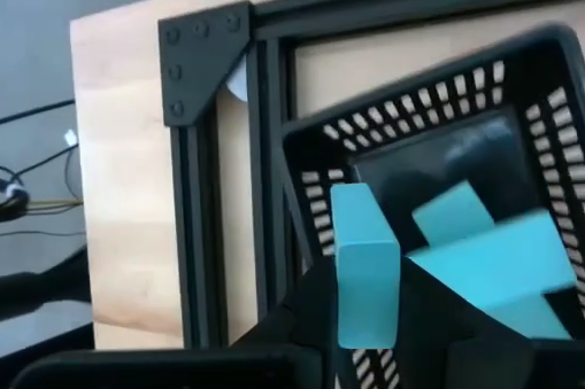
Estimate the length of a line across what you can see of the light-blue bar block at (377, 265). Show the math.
True size ≈ 1.5 cm
Endpoints: (335, 267), (400, 264)
Size in pixels = √((400 - 335)² + (267 - 264)²) = 65 px
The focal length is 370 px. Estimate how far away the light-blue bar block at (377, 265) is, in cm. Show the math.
Depth = focal length · true size / size in pixels = 370 · 1.5 / 65 = 8.5 cm
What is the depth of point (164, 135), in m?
0.249
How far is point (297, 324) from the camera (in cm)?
6.7
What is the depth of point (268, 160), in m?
0.206
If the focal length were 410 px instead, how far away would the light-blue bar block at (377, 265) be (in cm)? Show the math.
Depth = focal length · true size / size in pixels = 410 · 1.5 / 65 = 9.5 cm
